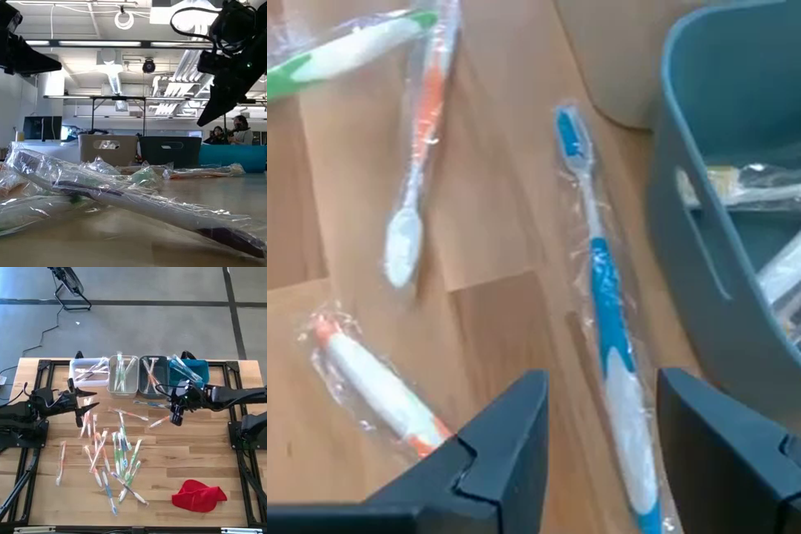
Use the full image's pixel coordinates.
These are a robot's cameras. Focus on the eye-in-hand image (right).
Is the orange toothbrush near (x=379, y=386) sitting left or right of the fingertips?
left
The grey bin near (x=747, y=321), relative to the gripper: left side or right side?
right
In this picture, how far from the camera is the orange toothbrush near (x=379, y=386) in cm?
19.3
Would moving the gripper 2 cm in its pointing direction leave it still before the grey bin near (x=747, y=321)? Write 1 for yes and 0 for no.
1
